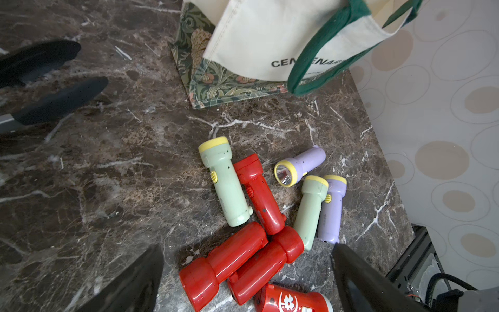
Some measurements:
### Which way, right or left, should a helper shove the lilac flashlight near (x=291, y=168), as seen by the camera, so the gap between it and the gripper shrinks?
left

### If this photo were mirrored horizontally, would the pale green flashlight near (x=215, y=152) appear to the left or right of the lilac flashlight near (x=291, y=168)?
right

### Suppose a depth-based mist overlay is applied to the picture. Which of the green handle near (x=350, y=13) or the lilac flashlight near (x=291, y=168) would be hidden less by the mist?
the green handle

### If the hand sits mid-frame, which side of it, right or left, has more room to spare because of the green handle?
left

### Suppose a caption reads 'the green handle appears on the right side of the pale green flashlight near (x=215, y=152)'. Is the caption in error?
no

